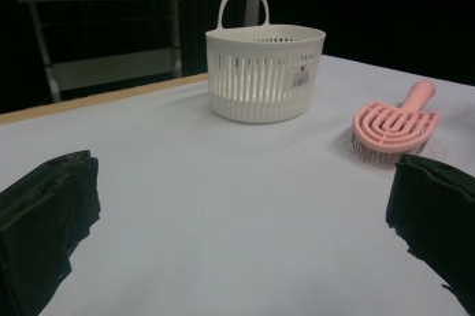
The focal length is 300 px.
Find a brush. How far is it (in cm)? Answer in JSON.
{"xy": [396, 125], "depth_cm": 30.7}
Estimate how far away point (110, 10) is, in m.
1.806
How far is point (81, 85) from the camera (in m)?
1.696
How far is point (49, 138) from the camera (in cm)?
34.2
